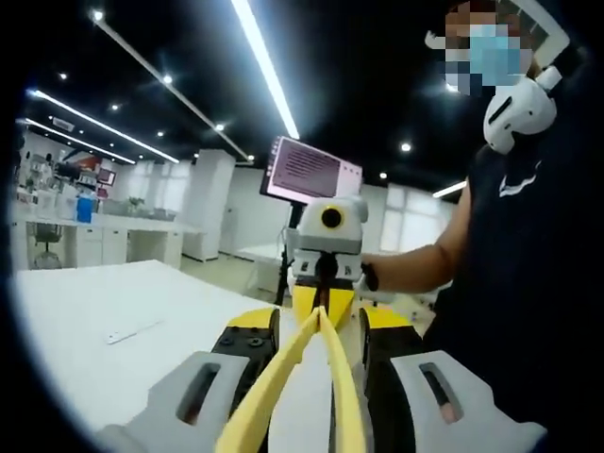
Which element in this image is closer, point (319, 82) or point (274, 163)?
point (274, 163)

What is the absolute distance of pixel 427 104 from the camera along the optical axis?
2035 mm

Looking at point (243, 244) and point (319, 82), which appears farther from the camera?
point (243, 244)

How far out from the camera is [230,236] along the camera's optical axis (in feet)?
15.60

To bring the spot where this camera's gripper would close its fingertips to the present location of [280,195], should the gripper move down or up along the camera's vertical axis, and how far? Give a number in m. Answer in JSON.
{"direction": "up", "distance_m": 0.187}

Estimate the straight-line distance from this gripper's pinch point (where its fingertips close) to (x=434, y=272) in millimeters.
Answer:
331

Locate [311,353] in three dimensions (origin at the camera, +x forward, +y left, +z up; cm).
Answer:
(56.2, 1.8, -43.3)

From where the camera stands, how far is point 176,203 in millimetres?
4287

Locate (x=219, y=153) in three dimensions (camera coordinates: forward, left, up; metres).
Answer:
(4.006, 2.257, 1.612)

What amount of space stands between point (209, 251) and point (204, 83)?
11.423 feet

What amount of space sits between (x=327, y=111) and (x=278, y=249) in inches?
90.54

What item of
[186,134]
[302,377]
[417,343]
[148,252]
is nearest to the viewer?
[417,343]

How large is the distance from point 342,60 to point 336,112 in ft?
3.40

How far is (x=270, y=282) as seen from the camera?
2719 mm

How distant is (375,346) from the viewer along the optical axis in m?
0.07

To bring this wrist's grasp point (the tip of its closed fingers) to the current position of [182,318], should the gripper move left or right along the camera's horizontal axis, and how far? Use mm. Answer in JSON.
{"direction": "left", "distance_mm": 488}

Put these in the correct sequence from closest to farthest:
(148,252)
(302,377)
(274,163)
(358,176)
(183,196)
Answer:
(302,377) < (274,163) < (358,176) < (148,252) < (183,196)

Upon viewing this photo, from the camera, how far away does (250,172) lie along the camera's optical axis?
4.94 metres

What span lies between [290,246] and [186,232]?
2.79 meters

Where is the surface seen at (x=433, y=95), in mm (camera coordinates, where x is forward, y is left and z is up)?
(1839, -1489, 1631)

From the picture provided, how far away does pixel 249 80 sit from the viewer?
2111 millimetres

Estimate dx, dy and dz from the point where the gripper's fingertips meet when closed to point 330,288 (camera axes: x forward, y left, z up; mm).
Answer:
(47, -15, -7)

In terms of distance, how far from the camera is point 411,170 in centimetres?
405.7

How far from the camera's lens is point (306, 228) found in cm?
23.2

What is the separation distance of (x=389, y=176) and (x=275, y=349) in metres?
5.05

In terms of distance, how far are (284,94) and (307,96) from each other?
621 mm

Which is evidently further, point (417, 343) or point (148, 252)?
point (148, 252)
